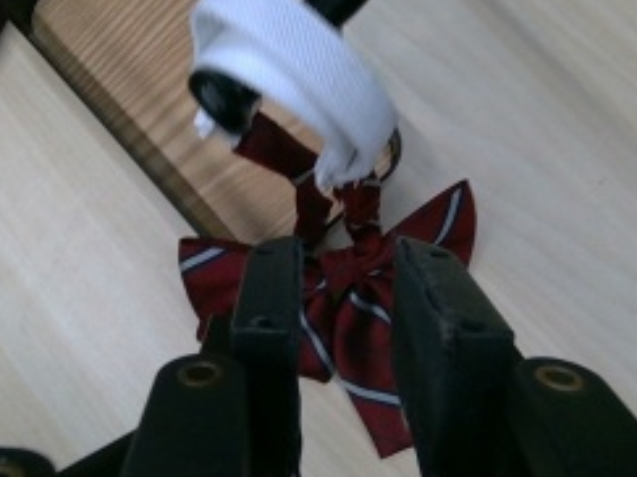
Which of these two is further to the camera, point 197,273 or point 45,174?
point 45,174

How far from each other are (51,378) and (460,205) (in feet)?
0.72

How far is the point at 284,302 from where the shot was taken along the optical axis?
8.2cm

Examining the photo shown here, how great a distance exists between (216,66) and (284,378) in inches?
1.97

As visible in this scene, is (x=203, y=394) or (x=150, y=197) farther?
(x=150, y=197)

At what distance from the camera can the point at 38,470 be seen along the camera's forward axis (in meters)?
0.06

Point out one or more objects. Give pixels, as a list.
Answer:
- white band (300, 51)
- red striped bow tie (352, 307)

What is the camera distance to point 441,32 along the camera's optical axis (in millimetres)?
289

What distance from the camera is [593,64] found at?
0.931ft

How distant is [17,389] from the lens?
0.28 meters

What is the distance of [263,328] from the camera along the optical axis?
0.246 feet

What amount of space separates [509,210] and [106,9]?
0.749ft

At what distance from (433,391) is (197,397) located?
0.108 ft

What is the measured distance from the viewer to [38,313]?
288 millimetres

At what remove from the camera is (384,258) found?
9.48 inches

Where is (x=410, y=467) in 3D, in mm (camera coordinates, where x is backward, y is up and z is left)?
(-272, -109, -43)

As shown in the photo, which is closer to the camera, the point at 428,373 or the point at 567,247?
the point at 428,373

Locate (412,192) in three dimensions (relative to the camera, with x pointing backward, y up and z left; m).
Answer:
(-0.283, 0.022, -0.046)
